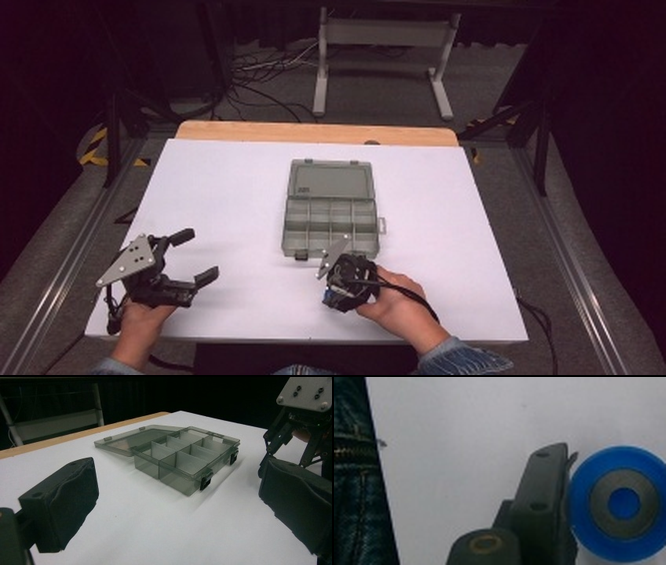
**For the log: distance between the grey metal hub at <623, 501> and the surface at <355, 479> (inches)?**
Just about 5.7 in.

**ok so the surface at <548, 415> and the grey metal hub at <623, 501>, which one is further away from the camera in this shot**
The surface at <548, 415>, I'd say.

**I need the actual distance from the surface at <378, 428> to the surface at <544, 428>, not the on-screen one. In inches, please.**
My estimate is 2.1 in.

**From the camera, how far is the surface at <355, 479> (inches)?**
About 7.9 in from the camera.

